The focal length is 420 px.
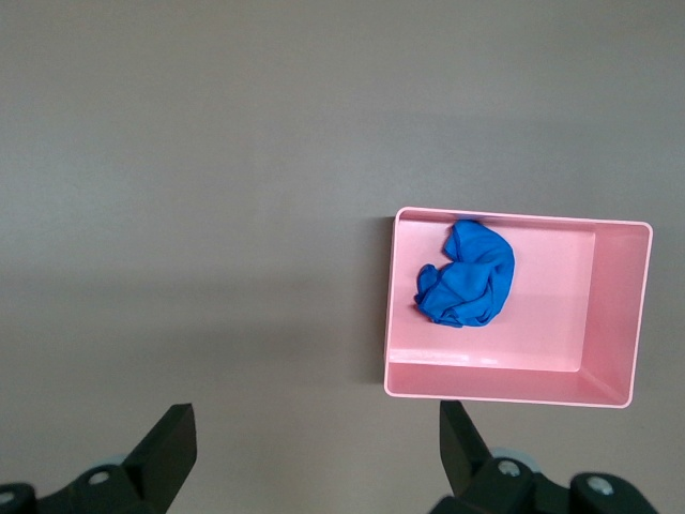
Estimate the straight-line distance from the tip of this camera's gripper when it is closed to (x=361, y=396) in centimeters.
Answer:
49.8

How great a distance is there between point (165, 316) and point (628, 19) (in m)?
0.80

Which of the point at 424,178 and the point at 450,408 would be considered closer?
the point at 450,408

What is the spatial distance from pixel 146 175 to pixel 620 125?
69.6cm

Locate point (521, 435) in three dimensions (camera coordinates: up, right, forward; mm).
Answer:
(-276, 276, 642)

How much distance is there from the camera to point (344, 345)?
2.062 feet

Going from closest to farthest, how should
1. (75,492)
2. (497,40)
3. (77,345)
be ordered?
(75,492) → (497,40) → (77,345)

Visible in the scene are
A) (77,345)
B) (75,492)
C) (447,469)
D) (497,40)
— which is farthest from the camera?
(77,345)

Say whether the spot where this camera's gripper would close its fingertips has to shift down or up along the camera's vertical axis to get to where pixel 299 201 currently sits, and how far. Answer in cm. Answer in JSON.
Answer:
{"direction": "up", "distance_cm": 14.3}

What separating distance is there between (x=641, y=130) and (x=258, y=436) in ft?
2.41

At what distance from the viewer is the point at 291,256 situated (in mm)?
615

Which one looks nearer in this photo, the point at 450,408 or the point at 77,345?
the point at 450,408

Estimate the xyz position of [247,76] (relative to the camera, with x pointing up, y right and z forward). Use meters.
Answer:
(0.261, -0.139, 0.591)

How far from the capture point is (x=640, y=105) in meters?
0.59

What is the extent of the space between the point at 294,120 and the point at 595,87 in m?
0.44

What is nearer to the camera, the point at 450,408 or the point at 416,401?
the point at 450,408

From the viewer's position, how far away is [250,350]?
62.9 centimetres

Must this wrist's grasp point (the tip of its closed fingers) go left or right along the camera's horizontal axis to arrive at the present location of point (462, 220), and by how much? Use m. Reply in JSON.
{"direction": "right", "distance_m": 0.180}

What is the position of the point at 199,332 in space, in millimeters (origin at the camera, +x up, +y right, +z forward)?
(-112, -220, 626)

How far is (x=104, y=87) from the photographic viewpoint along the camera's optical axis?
592mm

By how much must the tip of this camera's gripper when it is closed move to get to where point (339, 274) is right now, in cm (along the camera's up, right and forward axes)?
(3.6, 0.3, 45.4)

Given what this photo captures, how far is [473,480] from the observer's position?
0.10 meters

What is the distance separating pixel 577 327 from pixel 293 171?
48.7cm

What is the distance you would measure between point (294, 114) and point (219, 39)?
149 mm

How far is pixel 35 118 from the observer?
0.60m

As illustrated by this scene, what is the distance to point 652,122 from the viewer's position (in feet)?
1.96

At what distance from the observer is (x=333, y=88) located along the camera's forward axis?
1.943ft
